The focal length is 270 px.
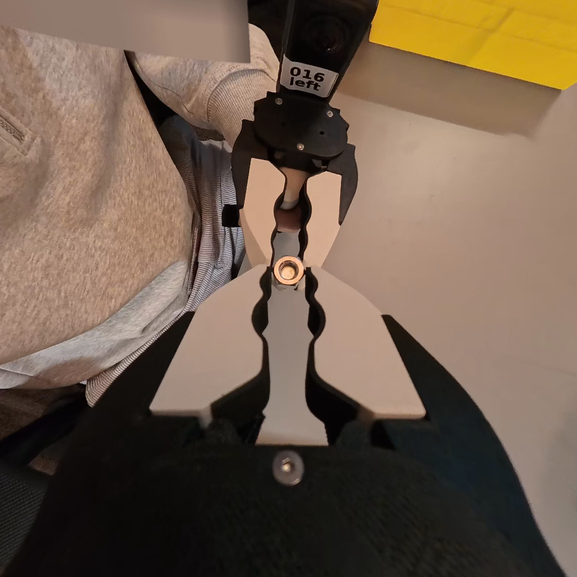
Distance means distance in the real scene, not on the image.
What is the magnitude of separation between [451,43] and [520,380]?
422 mm

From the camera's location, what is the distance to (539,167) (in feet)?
1.11

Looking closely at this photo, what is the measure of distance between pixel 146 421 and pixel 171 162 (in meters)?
0.34

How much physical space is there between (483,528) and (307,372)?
0.148 feet

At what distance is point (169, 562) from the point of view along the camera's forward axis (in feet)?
0.13

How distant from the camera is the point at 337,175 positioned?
0.653ft

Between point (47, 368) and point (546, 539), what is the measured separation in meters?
0.65

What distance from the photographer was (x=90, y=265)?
265 mm

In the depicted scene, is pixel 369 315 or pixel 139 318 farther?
pixel 139 318

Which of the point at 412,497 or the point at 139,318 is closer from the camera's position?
the point at 412,497

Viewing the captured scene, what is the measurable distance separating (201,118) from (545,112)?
1.447 feet

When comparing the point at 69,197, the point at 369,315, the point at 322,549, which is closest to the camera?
the point at 322,549

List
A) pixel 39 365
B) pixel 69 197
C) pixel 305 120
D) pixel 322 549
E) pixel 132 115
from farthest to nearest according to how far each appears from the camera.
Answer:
1. pixel 39 365
2. pixel 132 115
3. pixel 69 197
4. pixel 305 120
5. pixel 322 549

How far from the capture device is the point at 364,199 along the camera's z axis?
1.113 feet

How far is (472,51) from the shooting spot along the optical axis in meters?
0.32

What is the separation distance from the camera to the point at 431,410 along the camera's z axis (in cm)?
6.5

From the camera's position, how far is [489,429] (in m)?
0.06

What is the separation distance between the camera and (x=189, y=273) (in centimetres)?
35.1

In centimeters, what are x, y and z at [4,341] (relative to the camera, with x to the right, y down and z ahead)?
(-20.6, 3.8, 19.6)

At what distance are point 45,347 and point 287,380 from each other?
0.775 feet

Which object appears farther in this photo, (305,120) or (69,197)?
(69,197)

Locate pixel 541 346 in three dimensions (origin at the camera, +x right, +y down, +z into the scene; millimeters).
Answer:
(316, 72, 331)

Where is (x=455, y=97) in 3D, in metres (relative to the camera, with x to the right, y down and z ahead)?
(0.221, -0.253, 0.344)
